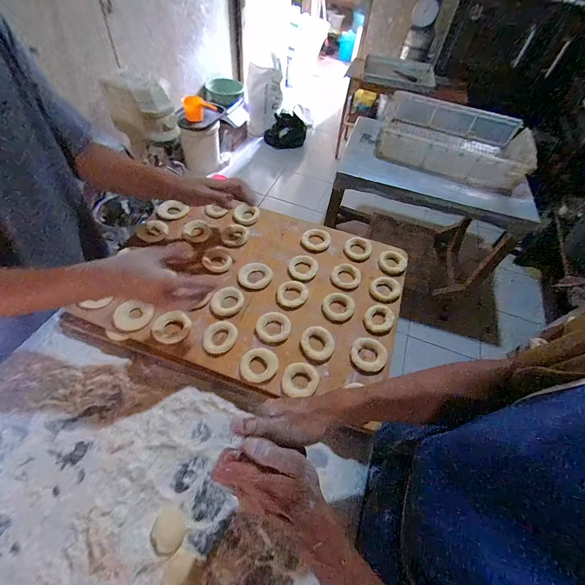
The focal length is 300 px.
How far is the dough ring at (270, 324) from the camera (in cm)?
55.1
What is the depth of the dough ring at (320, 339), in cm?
53.4
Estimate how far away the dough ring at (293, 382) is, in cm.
49.2
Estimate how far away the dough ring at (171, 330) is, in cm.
54.1
